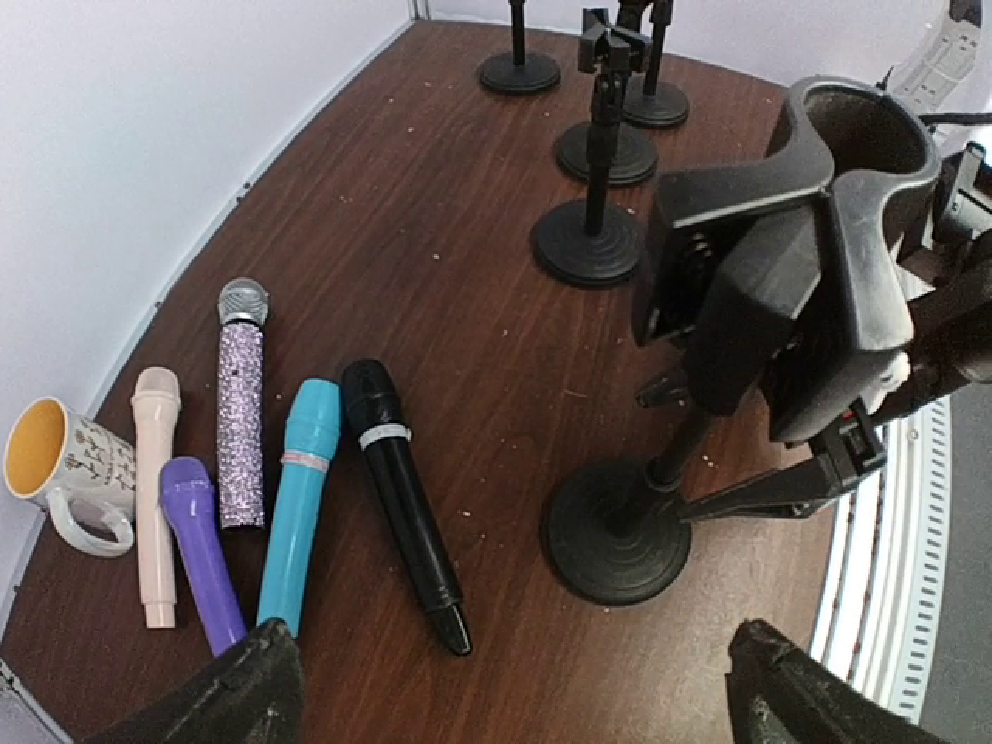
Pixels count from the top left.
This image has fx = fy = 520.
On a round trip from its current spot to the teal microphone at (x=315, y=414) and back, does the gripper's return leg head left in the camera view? no
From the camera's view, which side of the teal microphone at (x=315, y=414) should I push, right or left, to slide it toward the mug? right
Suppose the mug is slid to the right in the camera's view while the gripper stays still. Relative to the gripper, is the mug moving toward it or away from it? toward it
